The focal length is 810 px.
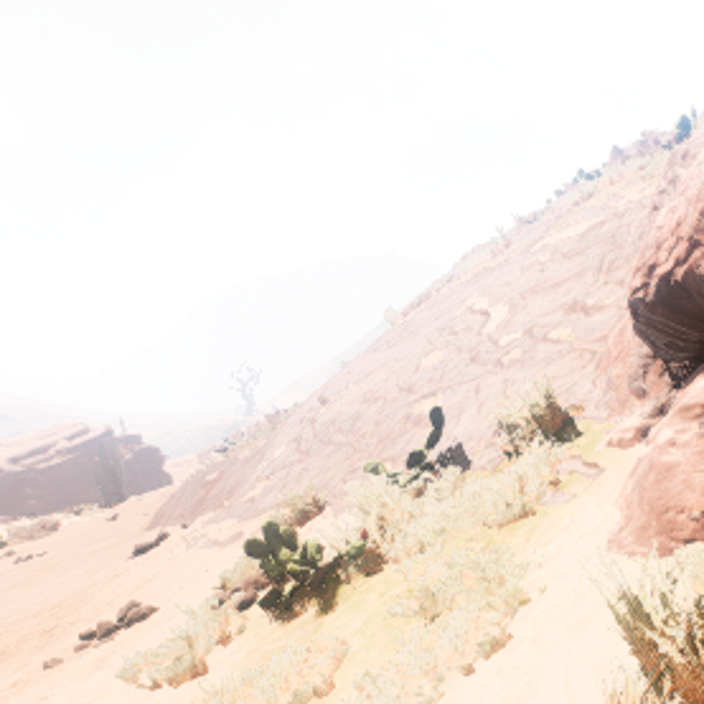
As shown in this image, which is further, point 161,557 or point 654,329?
point 161,557

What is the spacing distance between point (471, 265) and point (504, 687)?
9.42 m

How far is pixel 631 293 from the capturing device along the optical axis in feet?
13.2

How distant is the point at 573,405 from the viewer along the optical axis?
5.31m

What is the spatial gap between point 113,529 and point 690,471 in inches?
681

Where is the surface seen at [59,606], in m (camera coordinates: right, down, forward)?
(-3.29, 3.00, 9.84)

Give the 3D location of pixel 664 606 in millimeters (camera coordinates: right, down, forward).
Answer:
(968, 786, 2312)

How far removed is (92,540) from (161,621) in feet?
41.5

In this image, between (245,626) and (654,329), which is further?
(245,626)

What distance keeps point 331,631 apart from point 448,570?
0.72 meters

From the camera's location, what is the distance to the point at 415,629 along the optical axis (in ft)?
11.4

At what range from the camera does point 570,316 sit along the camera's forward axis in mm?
7200

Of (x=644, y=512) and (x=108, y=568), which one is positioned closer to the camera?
(x=644, y=512)

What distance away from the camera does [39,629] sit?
847cm

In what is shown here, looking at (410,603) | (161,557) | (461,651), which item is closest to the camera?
(461,651)

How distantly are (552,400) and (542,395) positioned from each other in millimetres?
119

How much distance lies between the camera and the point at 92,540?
18.1 m

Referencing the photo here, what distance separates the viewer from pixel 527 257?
9.85 meters

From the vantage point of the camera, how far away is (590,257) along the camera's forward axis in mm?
8271

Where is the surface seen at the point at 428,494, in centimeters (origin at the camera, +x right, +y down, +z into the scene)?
(51, 94, 520)

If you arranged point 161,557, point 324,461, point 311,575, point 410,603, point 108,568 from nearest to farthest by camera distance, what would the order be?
point 410,603, point 311,575, point 324,461, point 161,557, point 108,568

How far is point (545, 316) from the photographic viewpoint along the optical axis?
25.0ft

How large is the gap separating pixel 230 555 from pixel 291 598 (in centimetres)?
270
